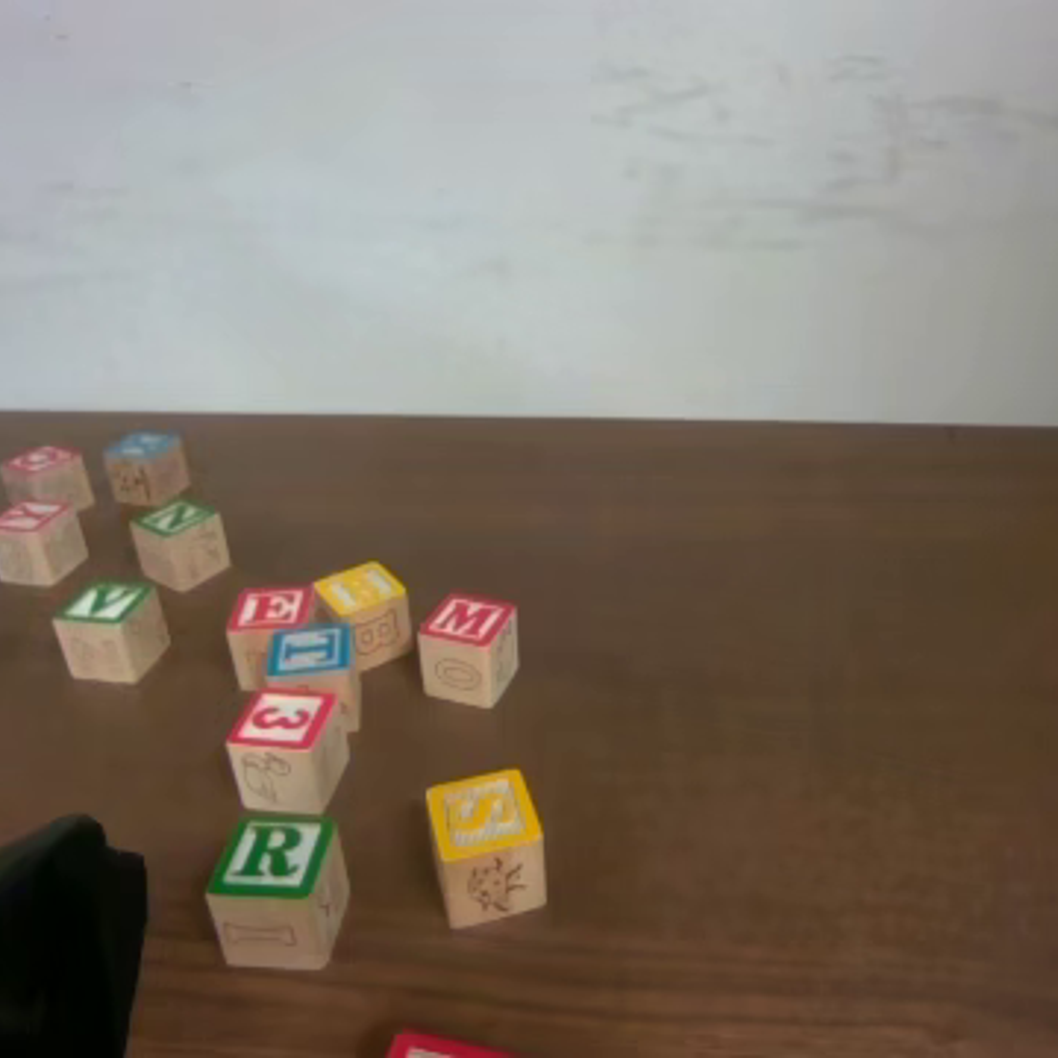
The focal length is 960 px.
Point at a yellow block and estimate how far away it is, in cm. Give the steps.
Location: (483, 812)
Opposite edges: (432, 827), (529, 803)
Size in the image = √((529 − 432)² + (827 − 803)²) = 100 px
Real size ≈ 3.0 cm
Depth = focal length × real size ÷ size in the image = 960 × 3.0 ÷ 100 = 28.8 cm
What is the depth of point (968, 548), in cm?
47.9
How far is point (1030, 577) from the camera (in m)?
0.456
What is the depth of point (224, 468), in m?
0.569
